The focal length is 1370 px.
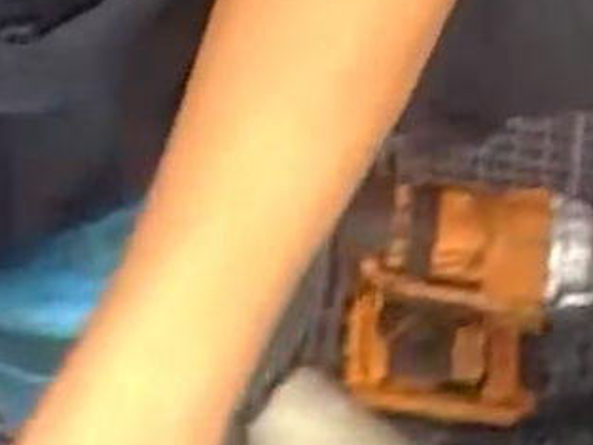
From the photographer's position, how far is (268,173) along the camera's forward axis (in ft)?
1.324

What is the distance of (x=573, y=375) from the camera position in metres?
0.851

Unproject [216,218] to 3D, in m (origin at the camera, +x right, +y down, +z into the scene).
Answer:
(-0.023, -0.001, 0.401)

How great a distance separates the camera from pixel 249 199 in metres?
0.402

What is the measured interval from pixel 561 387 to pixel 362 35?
1.588 feet

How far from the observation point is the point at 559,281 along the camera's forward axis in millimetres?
636

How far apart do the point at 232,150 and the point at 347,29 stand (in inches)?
1.99

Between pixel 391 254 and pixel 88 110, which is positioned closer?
pixel 88 110

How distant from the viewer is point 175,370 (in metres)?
0.393

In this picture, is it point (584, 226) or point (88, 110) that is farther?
point (584, 226)

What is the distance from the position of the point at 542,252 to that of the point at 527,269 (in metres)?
0.011

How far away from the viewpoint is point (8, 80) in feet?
1.630

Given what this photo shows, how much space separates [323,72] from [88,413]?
0.121 metres

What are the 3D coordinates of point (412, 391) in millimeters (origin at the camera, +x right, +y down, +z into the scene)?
(66, 97, 784)

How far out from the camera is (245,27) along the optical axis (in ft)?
1.410

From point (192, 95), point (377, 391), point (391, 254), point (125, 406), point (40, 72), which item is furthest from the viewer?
point (377, 391)

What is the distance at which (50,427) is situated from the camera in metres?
0.399

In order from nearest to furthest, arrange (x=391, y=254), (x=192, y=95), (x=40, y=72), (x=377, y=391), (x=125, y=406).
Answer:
(x=125, y=406)
(x=192, y=95)
(x=40, y=72)
(x=391, y=254)
(x=377, y=391)

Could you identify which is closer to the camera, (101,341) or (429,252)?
(101,341)

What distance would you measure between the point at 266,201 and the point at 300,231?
14 millimetres

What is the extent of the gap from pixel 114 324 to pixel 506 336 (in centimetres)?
44.1

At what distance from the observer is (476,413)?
0.804 m

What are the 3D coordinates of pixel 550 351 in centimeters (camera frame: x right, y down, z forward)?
(16.1, 8.2, 86.4)
